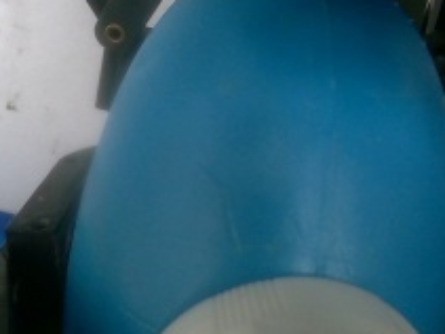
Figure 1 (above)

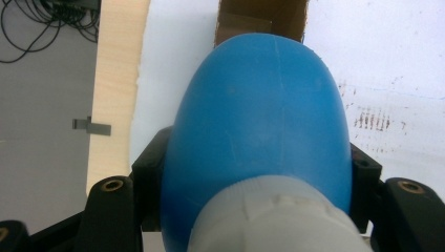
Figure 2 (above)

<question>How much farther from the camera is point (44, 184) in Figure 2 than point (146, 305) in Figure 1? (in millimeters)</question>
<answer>1081</answer>
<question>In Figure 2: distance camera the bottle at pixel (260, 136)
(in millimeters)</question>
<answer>69</answer>
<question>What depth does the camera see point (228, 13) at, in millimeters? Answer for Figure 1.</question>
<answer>73</answer>
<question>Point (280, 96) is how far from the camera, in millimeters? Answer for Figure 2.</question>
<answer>72</answer>
